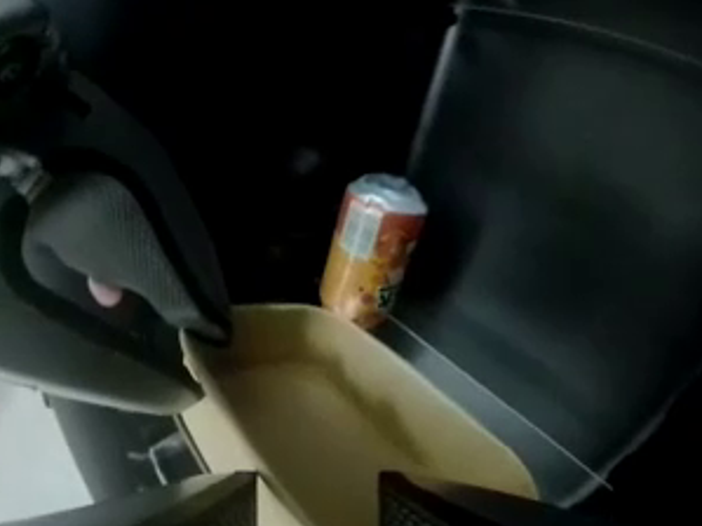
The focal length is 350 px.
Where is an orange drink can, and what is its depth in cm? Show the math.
Position in the image: (374, 252)
Edge pixels: (335, 237), (408, 261)
Span in pixels = sqrt((408 - 335)**2 + (261 - 237)**2) = 77 px
True span ~ 5.9 cm
Distance = focal length * true span / span in pixels = 350 * 5.9 / 77 = 26.8 cm
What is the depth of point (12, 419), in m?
0.69
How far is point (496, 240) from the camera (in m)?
0.28
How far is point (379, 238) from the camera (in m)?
0.25
